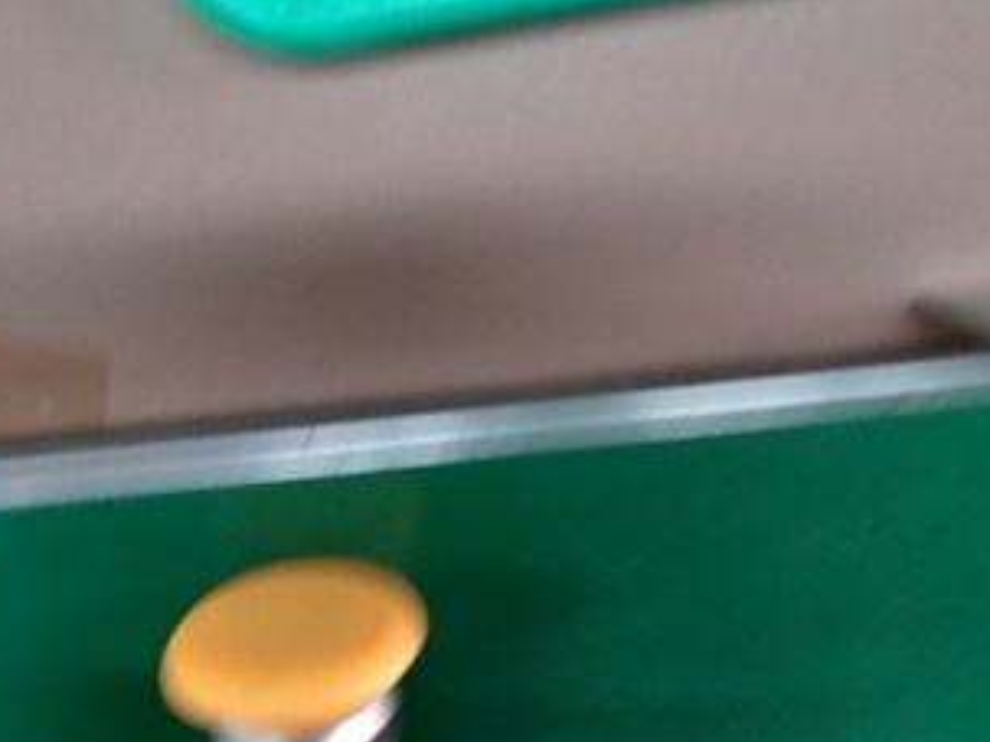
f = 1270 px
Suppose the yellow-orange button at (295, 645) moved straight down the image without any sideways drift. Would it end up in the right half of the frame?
no
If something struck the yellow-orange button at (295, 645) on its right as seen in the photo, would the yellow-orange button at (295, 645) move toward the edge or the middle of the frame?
the edge
